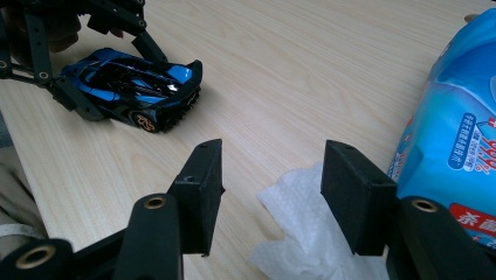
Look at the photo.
Depth order question: does the surface at (35, 137) come after the crumpled white tissue at (299, 233) going away from the camera?
yes

What is the distance between the camera and the car at (134, 88) in mm?
209

Not the pixel distance, the real one: how far is the surface at (411, 124) from the surface at (183, 150) in mm?
167

How far is the surface at (183, 150) from me, looking through this camera in mm?
202

Range to the surface at (95, 22) in mm?
224

Tell me how far into the scene the surface at (39, 140) sits, measured from the camera. I need it in mm.
209

Any idea how far the crumpled white tissue at (299, 233) is from the car at (134, 88) in mm?
169

Quick one: depth of the surface at (411, 124) in mm?
175

